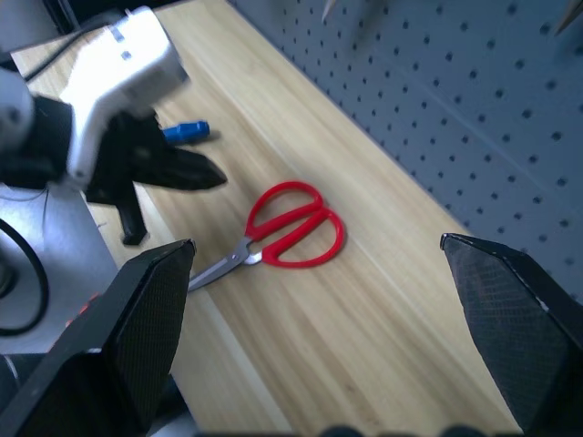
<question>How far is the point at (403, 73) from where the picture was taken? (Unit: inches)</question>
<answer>12.6 in</answer>
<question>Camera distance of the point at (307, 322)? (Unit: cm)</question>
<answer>29.5 cm</answer>
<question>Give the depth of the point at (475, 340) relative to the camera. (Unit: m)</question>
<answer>0.088 m</answer>
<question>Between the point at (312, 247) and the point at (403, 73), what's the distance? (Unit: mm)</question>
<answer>177 mm</answer>
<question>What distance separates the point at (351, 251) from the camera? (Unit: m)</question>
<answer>0.330 m</answer>
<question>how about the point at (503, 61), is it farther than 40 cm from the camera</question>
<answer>No</answer>
